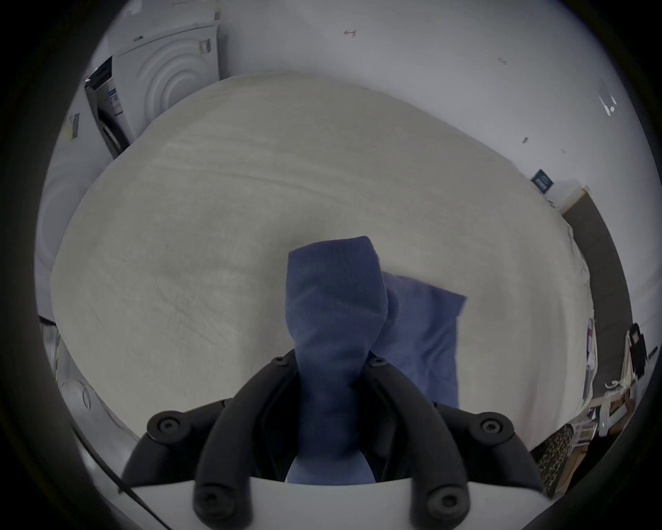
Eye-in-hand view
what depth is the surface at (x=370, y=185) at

281 millimeters

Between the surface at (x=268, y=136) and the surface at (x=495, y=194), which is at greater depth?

The surface at (x=495, y=194)

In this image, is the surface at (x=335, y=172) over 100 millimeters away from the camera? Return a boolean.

True

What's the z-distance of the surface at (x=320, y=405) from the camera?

77 millimeters

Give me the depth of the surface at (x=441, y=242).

262 millimeters

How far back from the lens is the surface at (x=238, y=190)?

237 millimeters

